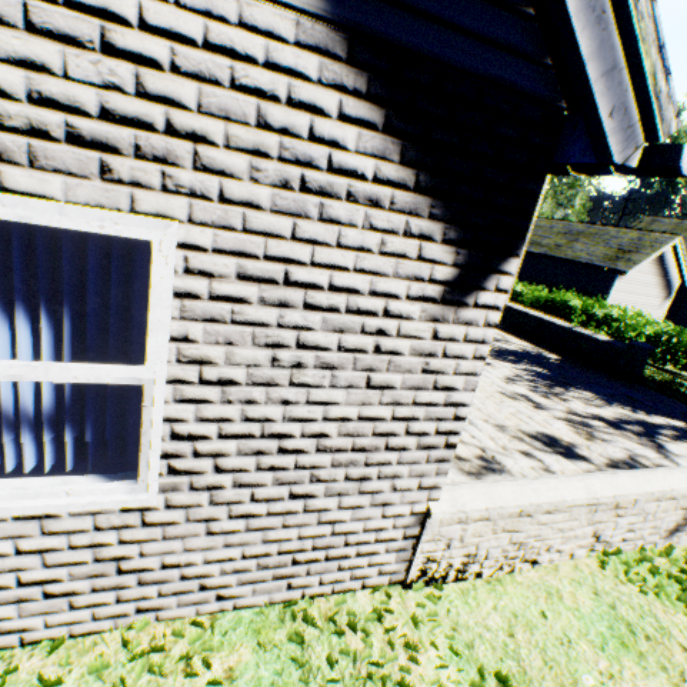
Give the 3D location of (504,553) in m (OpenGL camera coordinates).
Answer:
(1.42, -1.88, -4.03)

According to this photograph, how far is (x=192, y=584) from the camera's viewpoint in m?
2.85

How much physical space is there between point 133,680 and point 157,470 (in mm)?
1224

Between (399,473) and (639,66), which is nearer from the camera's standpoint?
(639,66)

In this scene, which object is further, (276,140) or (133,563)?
(133,563)

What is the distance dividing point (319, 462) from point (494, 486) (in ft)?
5.79

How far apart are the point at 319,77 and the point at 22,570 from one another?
299cm

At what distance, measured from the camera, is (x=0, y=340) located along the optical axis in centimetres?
226

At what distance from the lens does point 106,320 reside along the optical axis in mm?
2490

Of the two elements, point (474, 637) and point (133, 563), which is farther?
point (474, 637)

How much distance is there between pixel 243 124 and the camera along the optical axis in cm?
212

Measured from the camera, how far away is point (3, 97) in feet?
5.72

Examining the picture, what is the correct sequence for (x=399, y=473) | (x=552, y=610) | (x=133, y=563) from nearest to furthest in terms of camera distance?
(x=133, y=563)
(x=399, y=473)
(x=552, y=610)

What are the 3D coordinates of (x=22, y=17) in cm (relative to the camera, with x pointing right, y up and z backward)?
(-119, 119, -170)

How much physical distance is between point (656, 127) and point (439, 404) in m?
1.88

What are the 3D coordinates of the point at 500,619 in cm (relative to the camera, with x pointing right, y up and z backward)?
(125, -222, -360)

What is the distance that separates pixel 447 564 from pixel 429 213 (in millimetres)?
2842

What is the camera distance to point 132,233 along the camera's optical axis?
6.77 feet

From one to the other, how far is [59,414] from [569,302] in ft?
86.0

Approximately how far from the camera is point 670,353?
64.7 feet

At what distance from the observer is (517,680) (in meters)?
3.08

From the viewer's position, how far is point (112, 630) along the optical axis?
8.87 feet

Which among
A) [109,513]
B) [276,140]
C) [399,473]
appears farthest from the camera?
[399,473]
